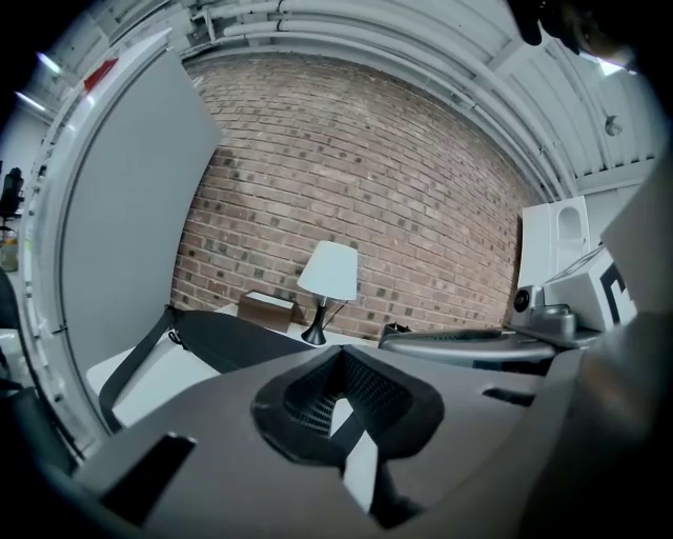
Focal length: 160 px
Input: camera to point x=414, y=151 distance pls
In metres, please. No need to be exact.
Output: 0.72 m.
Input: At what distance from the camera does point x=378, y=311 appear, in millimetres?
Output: 726 mm.
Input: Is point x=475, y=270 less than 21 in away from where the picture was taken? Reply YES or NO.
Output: NO.
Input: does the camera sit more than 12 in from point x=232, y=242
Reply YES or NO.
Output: YES.
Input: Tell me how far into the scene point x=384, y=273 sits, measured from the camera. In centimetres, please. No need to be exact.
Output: 72 cm.
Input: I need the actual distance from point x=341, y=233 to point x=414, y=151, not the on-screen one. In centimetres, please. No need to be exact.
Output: 66 cm.
